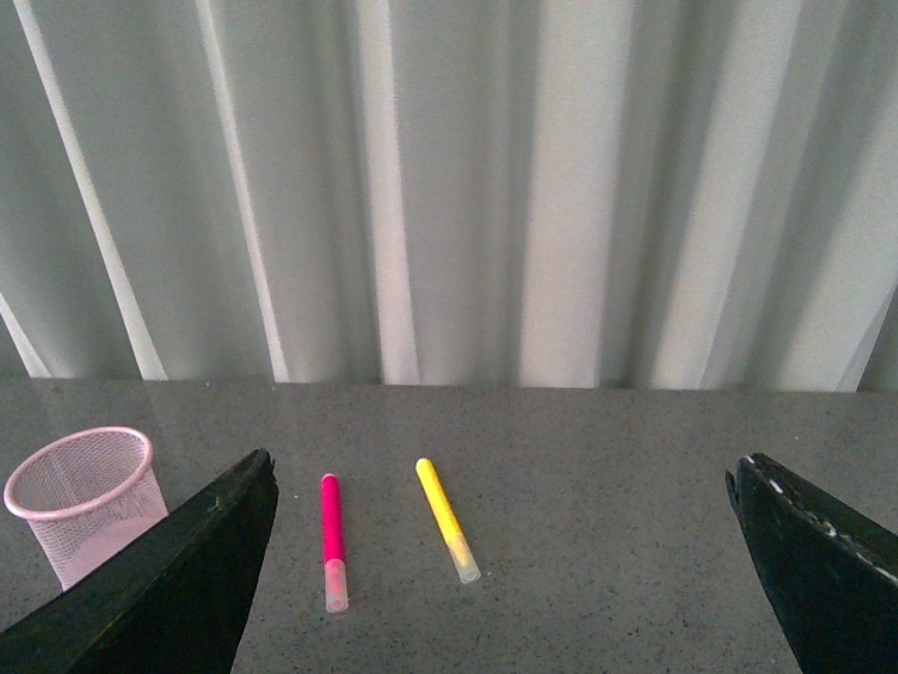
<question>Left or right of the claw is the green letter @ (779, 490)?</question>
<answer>not in the image</answer>
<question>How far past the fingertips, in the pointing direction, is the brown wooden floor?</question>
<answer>no brown wooden floor in view</answer>
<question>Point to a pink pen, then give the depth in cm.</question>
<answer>(333, 539), 44.1 cm</answer>
